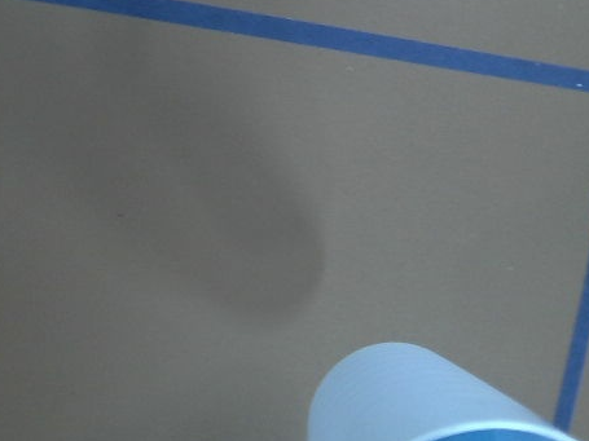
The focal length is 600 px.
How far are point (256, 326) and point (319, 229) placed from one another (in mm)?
54

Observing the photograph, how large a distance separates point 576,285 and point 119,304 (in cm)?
22.3

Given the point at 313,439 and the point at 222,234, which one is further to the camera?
the point at 222,234

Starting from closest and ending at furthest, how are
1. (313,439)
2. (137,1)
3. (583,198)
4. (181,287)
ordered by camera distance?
(313,439) → (137,1) → (181,287) → (583,198)

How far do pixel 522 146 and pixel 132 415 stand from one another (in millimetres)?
224

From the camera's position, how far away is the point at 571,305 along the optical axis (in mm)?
307

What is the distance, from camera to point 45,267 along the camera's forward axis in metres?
0.264

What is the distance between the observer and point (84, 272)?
0.267m

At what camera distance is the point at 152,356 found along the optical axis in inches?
10.91

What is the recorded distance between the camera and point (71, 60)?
9.94 inches

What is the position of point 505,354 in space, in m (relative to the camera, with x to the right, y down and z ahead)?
(0.105, 0.067, 0.306)

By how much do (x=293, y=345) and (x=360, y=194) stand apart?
0.258 feet

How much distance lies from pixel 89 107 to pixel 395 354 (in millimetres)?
163

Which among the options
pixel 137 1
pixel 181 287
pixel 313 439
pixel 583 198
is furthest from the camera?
pixel 583 198

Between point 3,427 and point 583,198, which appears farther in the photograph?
point 583,198

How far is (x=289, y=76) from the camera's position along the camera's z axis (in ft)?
0.880

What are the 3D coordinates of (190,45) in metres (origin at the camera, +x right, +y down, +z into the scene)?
(-0.045, -0.076, 0.260)

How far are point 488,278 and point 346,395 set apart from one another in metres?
0.137

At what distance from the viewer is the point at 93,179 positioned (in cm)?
26.1

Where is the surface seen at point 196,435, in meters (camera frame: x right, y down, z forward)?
(-0.047, 0.102, 0.286)

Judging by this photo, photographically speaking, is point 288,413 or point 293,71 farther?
point 288,413

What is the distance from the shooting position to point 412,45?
0.903 ft

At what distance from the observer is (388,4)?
27.1 cm
